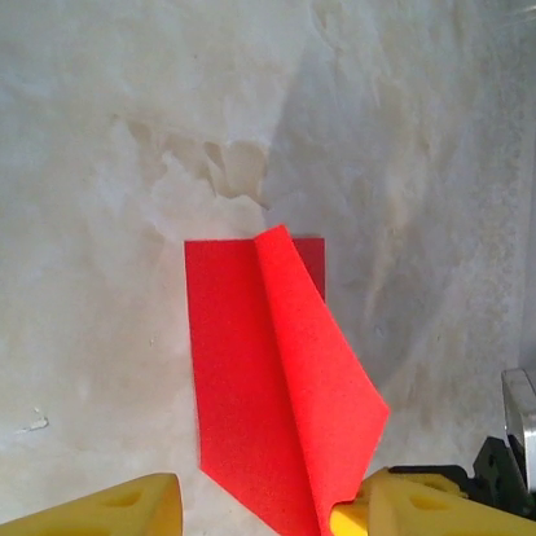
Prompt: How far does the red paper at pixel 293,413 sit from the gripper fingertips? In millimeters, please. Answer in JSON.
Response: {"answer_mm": 153}

